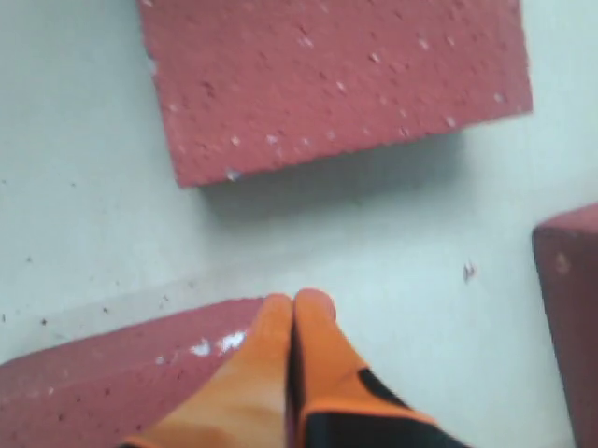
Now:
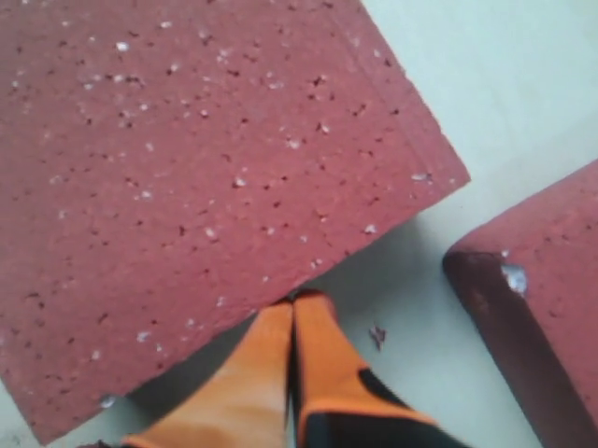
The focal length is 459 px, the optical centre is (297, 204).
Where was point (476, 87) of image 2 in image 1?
out of view
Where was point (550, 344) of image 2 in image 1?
out of view
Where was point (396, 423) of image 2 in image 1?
on the gripper
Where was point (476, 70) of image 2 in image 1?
out of view
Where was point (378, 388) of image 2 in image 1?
on the gripper
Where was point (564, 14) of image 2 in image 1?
out of view
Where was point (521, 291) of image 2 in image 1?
out of view
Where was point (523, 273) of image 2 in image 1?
out of view
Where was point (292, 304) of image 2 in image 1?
on the gripper
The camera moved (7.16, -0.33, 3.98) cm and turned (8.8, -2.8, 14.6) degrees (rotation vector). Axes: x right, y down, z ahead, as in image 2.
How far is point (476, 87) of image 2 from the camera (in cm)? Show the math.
Match in image 1: out of view, so can't triangulate
Estimated depth ≈ 16.8 cm
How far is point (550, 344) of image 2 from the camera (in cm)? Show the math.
Match in image 1: out of view, so can't triangulate
Estimated depth ≈ 11.5 cm
